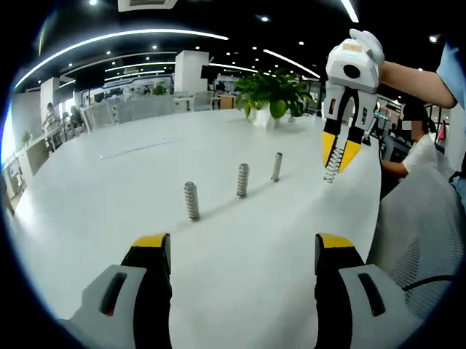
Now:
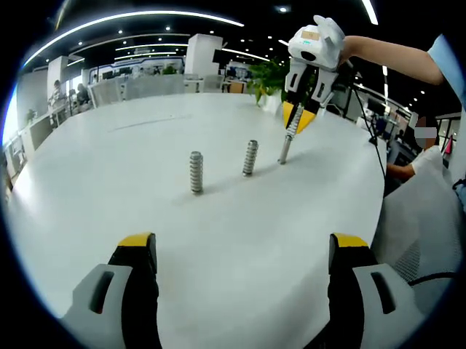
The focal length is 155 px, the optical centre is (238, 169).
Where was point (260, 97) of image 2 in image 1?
[249, 111]
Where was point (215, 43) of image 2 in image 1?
[202, 59]
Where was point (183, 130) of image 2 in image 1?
[177, 154]
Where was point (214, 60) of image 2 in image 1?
[202, 76]
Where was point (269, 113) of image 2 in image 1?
[260, 127]
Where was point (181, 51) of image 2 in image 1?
[169, 69]
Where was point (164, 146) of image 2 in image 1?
[160, 172]
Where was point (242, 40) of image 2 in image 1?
[228, 53]
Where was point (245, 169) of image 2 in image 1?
[238, 191]
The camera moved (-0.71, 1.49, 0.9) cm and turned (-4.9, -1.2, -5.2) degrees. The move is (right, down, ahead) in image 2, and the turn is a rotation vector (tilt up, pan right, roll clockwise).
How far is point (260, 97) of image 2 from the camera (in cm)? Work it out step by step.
In image 1: (249, 111)
Lens distortion: too large to triangulate
Depth by eye ≈ 68.1 cm
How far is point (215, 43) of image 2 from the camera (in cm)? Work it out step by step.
In image 1: (202, 59)
Lens distortion: too large to triangulate
Depth by eye ≈ 408.7 cm
